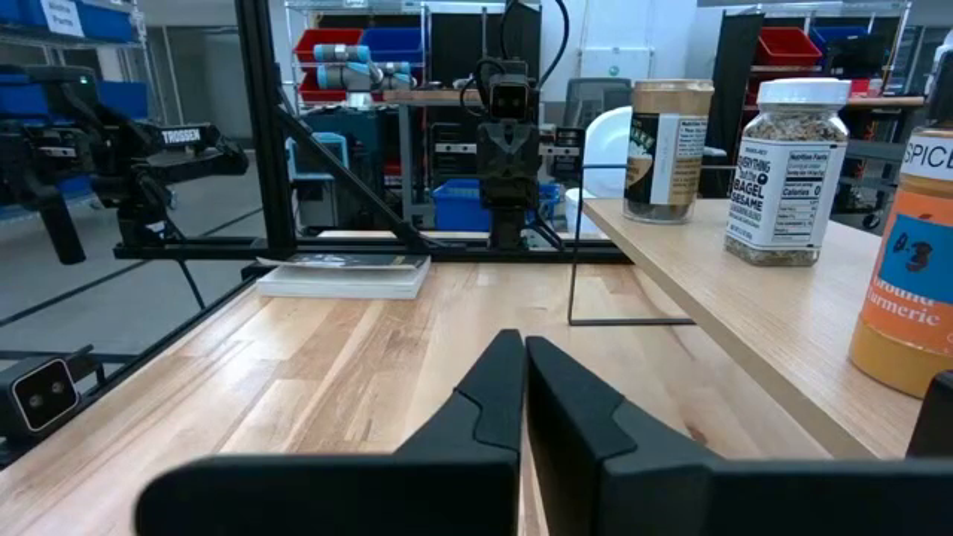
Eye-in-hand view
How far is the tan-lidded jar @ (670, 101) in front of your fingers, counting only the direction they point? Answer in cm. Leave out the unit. 29.1
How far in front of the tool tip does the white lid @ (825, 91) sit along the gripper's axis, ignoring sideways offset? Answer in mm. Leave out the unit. 181
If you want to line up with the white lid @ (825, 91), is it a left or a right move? right
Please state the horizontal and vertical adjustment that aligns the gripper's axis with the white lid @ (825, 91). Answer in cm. right by 17.6, up by 5.7
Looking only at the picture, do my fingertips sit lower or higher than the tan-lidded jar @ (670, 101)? lower
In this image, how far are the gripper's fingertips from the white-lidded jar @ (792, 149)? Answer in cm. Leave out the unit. 24.5
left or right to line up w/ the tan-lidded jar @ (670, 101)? right
